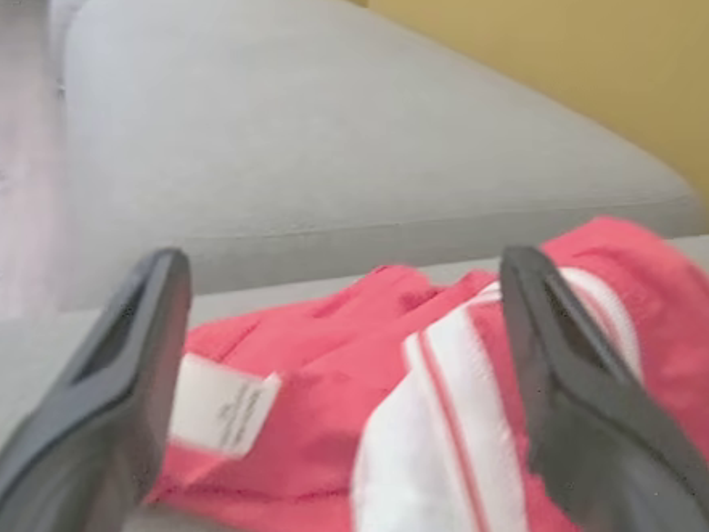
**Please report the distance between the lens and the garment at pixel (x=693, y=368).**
23.3cm

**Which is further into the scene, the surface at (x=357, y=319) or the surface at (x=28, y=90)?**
the surface at (x=28, y=90)

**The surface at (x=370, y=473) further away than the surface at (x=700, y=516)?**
yes

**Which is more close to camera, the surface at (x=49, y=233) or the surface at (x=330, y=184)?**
the surface at (x=330, y=184)

